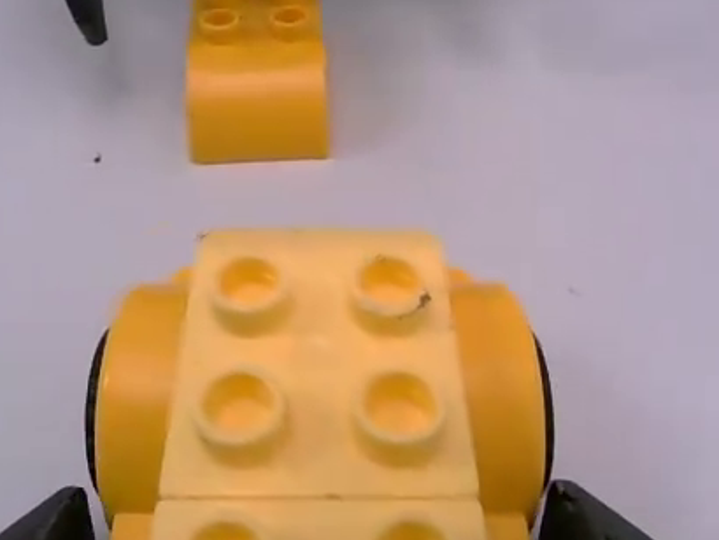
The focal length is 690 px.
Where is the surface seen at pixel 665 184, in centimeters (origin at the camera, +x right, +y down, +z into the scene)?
(6.9, -1.9, 16.1)

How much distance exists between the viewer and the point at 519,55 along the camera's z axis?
197mm

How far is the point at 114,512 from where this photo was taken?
0.08m

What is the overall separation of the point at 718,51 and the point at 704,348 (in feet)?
0.37

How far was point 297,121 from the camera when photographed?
0.16m

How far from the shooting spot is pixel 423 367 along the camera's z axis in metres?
0.08

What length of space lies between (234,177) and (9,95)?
7.2 cm

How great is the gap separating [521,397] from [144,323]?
4.9 cm

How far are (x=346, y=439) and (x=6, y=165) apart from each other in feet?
0.41

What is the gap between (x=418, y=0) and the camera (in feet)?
0.71

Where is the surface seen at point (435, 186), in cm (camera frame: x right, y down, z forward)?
(1.7, -1.9, 15.8)

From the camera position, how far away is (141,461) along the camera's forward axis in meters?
0.08

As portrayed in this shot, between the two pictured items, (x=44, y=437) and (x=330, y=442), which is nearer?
(x=330, y=442)

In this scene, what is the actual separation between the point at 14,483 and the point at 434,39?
15.9 cm

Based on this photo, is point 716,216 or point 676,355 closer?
point 676,355

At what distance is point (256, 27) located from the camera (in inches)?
6.32

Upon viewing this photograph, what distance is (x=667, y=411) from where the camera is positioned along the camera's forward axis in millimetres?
121

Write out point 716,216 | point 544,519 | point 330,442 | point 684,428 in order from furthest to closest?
point 716,216, point 684,428, point 544,519, point 330,442

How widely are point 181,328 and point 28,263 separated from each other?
0.07 m

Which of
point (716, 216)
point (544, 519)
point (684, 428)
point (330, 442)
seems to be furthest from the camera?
point (716, 216)

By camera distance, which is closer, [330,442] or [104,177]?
[330,442]

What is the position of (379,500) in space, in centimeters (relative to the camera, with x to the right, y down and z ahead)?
(0.2, 2.3, 6.9)

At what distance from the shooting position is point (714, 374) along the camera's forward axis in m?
0.13
